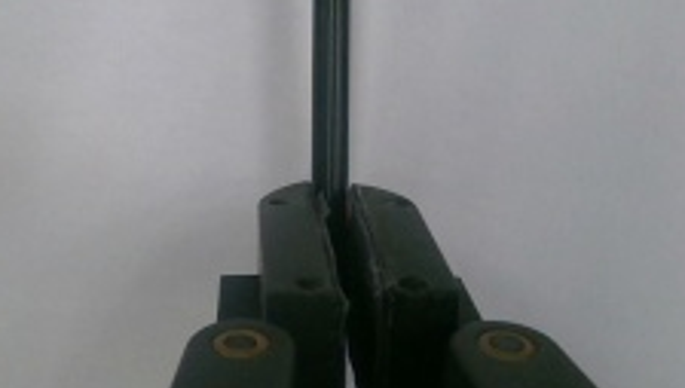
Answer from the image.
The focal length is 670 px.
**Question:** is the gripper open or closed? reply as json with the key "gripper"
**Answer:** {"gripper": "closed"}

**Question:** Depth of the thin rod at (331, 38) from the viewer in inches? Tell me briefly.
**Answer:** Somewhere near 4.7 in.

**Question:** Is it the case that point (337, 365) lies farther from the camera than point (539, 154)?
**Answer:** no

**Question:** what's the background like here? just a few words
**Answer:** plain, light grey surface

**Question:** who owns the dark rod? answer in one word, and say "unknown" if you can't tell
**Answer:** unknown

